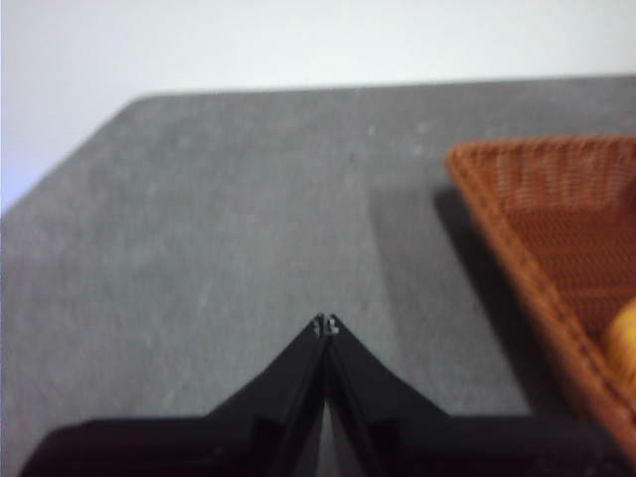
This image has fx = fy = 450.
The spot at pixel <211, 304> has a depth from the camera of 32cm.
The z-distance from the camera to the spot at pixel <424, 128> is 57cm.
Along the camera's viewing axis, the spot at pixel <530, 82> is 71cm out.
The photo places the spot at pixel <582, 112> at a depth of 60cm.
The camera is separated from the spot at pixel <178, 74> by 72cm.
As for the spot at pixel <161, 397> and the spot at pixel <228, 323>, the farther away is the spot at pixel <228, 323>.
